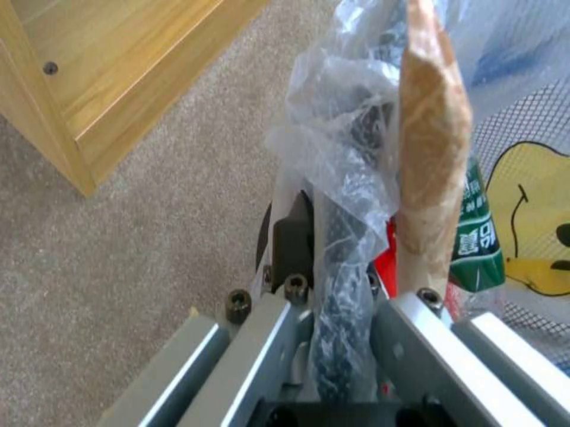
Query: Can you tell how far pixel (243, 246) is from the camera?
Result: I'd estimate 0.433 meters.
Query: What's the z-distance of pixel (41, 87) from the camera?
Result: 0.246 meters, roughly.
Query: Estimate how far pixel (84, 280) lies from pixel (243, 246) in the physical scene.
Result: It comes to 0.204 meters.
Query: Could you work out the distance between pixel (356, 313) and pixel (68, 48)?
Result: roughly 0.415 meters
Query: Is pixel (84, 280) more than 0.8 meters from where the picture was taken?
Result: No
Query: For this image, determine the depth of pixel (41, 178).
Result: Approximately 0.373 meters.
